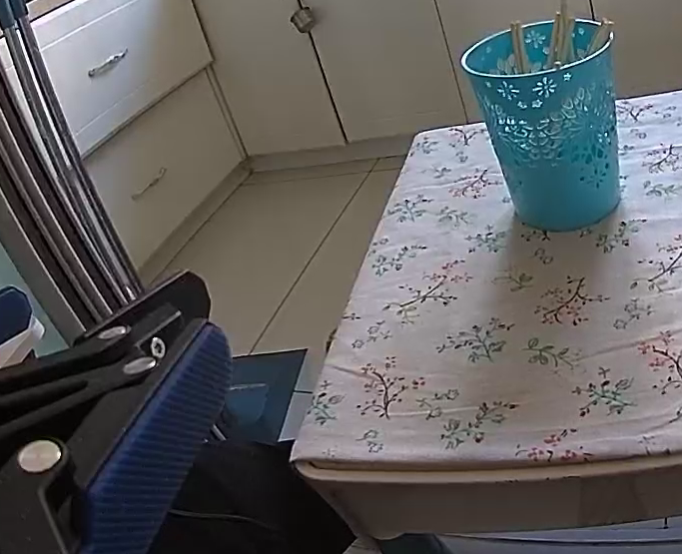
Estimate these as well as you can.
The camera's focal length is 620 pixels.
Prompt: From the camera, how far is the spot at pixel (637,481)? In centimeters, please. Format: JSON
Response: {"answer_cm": 32}

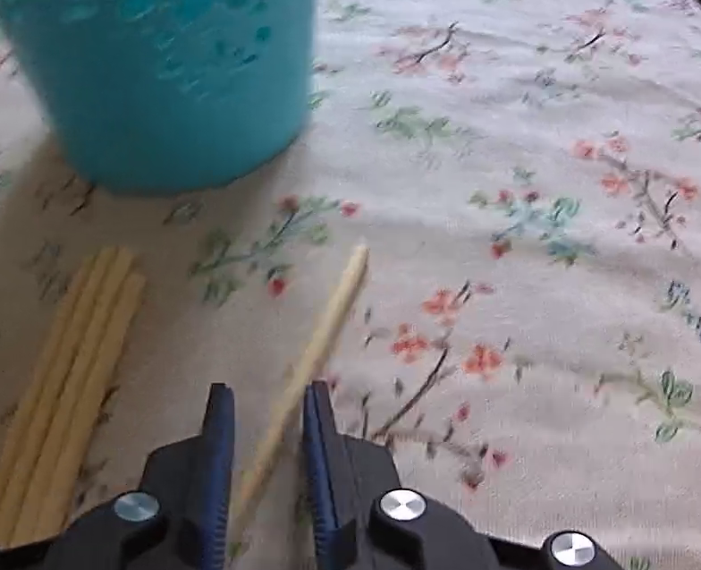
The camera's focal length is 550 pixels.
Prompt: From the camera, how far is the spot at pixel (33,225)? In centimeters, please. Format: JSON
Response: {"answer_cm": 16}

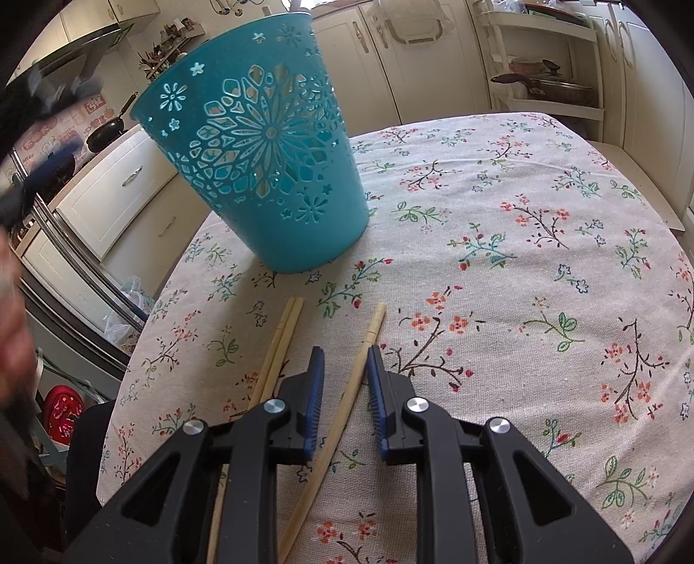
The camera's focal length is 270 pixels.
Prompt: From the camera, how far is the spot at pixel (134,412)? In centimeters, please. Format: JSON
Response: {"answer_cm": 15}

